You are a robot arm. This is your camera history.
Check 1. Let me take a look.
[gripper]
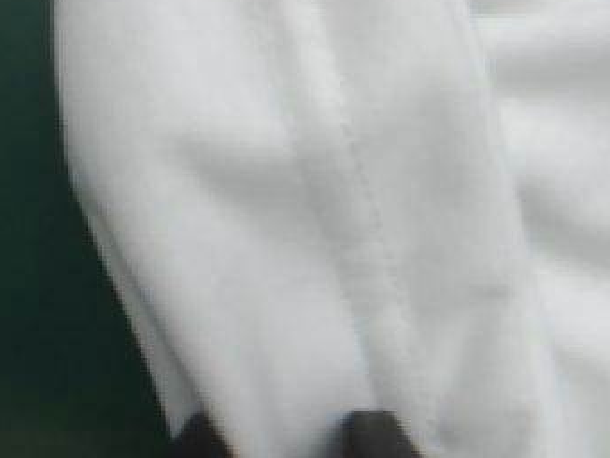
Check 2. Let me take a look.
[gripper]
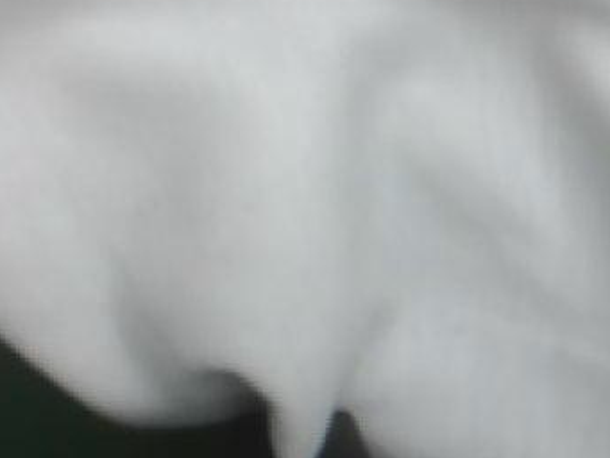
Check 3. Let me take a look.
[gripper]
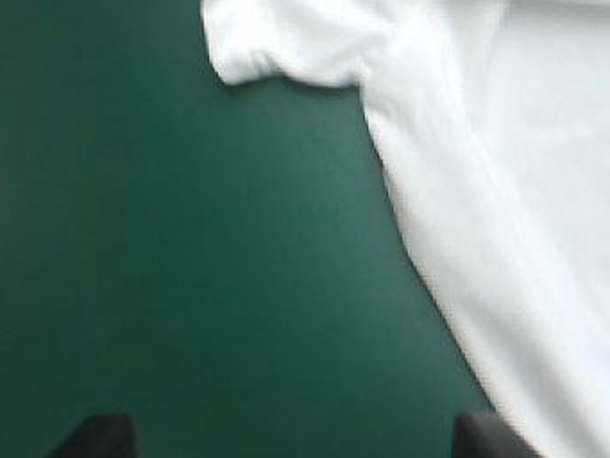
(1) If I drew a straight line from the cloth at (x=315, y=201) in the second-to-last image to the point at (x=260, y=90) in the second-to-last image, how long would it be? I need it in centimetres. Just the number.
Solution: 1.6
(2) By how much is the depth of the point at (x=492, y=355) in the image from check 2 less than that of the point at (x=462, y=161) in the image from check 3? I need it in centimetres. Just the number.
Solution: 23.7
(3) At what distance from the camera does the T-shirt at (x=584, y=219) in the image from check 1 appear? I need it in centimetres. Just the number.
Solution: 13.2
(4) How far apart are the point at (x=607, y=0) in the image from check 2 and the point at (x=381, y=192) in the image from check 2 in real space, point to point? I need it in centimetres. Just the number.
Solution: 3.7
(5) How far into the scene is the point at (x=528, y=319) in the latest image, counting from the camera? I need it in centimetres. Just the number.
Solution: 34.2
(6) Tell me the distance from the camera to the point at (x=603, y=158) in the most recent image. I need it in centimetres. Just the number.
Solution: 35.1
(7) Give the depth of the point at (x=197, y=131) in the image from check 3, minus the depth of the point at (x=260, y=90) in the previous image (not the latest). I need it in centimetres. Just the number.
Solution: 26.7
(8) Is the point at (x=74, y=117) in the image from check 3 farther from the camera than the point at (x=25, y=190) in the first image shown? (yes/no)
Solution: yes
